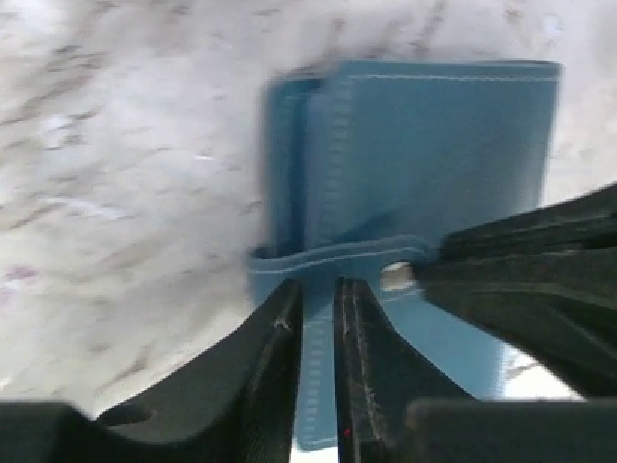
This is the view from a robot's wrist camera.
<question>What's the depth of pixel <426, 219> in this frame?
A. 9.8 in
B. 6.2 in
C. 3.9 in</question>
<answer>B</answer>
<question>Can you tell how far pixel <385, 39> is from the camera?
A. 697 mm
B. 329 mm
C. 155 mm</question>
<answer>C</answer>
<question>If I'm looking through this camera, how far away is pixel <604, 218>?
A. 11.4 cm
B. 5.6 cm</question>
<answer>A</answer>
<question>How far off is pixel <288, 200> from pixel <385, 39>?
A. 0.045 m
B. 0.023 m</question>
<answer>A</answer>
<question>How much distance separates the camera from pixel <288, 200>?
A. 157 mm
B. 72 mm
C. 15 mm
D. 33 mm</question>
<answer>A</answer>
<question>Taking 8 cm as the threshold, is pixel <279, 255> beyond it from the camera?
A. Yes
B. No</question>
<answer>A</answer>
